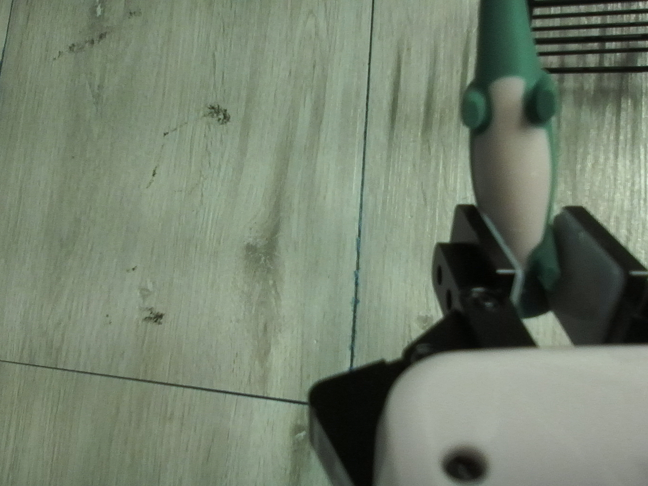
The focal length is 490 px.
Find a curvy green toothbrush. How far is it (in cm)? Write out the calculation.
Pixel: (509, 108)
Edge pixels: (471, 158), (556, 157)
Size in pixels = √((556 − 471)² + (158 − 157)²) = 85 px
True size ≈ 2.2 cm
Depth = focal length × true size ÷ size in pixels = 490 × 2.2 ÷ 85 = 12.7 cm
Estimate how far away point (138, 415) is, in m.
0.303
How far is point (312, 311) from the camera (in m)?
0.278
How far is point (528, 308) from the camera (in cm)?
14.5
